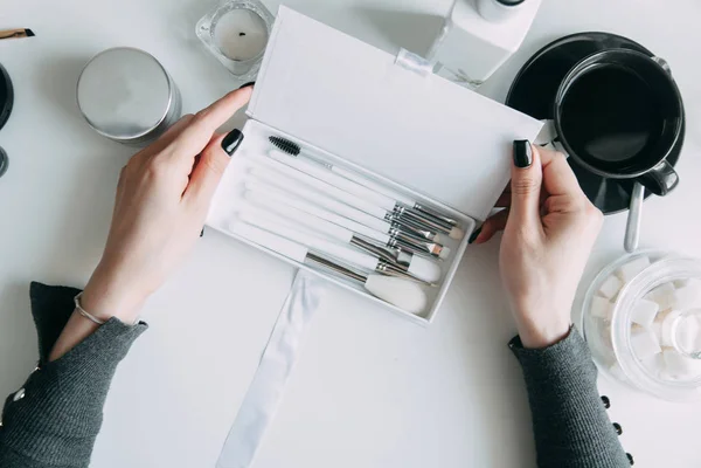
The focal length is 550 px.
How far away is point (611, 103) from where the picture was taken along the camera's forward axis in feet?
1.68

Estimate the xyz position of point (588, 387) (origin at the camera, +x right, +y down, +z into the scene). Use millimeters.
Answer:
(223, 144, 515)

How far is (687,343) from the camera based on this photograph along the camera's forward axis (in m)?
0.53

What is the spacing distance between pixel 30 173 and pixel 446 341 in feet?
1.45

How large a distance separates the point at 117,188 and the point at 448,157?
1.03 feet

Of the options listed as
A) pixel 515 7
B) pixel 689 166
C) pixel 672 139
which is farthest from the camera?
pixel 689 166

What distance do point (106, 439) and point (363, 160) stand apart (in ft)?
1.18

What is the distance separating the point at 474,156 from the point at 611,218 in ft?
0.59

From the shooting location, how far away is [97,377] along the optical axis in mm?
494

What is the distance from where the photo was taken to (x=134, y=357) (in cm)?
53

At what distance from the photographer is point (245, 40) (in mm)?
541

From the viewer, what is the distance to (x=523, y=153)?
469 mm

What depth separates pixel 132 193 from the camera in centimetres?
49

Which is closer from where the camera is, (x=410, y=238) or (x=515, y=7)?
(x=515, y=7)

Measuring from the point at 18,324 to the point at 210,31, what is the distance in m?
0.34

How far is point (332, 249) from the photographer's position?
518 mm

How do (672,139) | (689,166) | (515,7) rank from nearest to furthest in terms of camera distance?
(515,7) → (672,139) → (689,166)

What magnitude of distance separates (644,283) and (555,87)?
0.68 ft

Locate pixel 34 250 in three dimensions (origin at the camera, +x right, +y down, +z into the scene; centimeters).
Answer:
(-31, 2, 54)

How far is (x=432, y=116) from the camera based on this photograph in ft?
1.56

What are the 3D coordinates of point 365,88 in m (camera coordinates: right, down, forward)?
(0.01, -0.13, 0.47)

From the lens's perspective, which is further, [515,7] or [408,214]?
[408,214]

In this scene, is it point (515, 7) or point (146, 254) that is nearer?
point (515, 7)
